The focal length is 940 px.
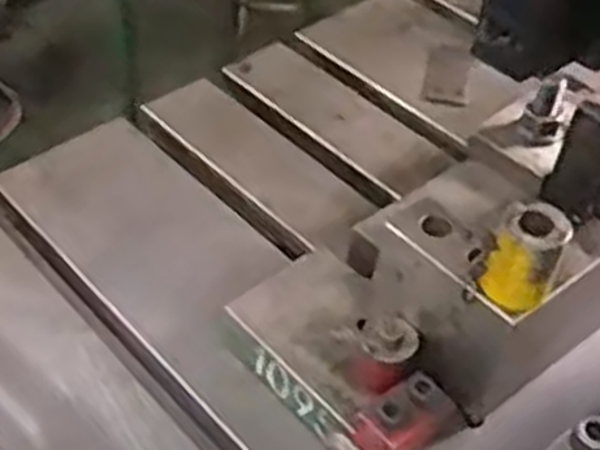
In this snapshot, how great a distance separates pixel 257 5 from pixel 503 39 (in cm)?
182.2

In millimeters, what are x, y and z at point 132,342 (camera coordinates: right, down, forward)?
(-134, 94, 742)

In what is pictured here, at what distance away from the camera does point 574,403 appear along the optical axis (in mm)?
659

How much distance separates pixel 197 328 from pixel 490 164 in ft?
0.923

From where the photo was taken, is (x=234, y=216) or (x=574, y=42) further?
(x=234, y=216)

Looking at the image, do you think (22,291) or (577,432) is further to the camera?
(22,291)

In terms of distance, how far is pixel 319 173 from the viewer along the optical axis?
86.2 centimetres

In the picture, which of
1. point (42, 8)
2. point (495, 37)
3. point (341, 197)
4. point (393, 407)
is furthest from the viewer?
point (42, 8)

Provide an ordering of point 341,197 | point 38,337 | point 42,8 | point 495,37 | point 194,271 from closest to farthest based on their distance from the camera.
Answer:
point 495,37
point 38,337
point 194,271
point 341,197
point 42,8

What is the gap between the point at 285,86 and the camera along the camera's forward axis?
2.962ft

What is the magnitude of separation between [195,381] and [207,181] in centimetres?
17.9

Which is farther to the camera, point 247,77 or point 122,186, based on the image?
point 247,77

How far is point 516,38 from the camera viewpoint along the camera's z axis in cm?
54.3

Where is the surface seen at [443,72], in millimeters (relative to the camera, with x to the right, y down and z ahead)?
(142, -152, 965)

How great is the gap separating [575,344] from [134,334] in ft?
1.085

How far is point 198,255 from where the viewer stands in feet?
2.565

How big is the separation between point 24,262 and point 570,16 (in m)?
0.431

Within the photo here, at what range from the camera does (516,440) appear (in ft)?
2.128

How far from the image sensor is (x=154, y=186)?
0.814 metres

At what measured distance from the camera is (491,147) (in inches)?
32.02

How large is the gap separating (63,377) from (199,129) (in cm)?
30.8

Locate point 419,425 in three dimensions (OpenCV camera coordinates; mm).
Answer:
(76, 129, 614)

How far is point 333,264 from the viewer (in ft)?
2.382
